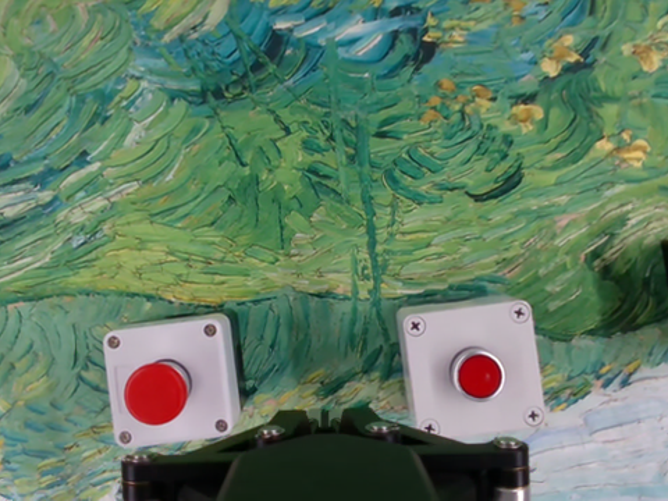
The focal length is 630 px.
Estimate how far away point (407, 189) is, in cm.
44.2
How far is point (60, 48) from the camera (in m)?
0.44
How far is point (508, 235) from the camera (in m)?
0.44
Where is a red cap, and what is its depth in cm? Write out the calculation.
Location: (155, 394)
Edges: (125, 401), (188, 385)
Span in the image = sqrt((188 - 125)**2 + (401 - 385)**2) = 65 px
Real span ~ 3.6 cm
Depth = focal length * real span / span in the image = 630 * 3.6 / 65 = 34.9 cm
